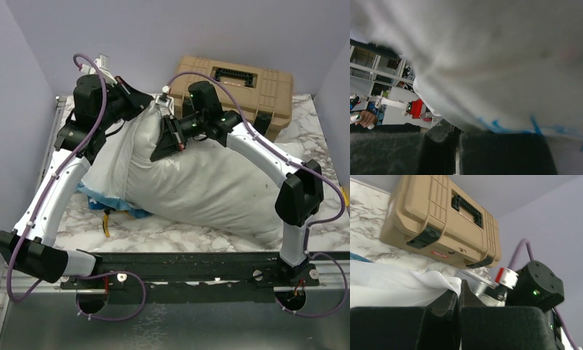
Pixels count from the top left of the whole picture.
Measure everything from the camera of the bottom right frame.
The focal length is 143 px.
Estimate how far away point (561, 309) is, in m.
0.684
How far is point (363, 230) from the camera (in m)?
0.432
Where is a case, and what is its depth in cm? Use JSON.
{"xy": [441, 222], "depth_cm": 38.5}
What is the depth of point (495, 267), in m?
0.906
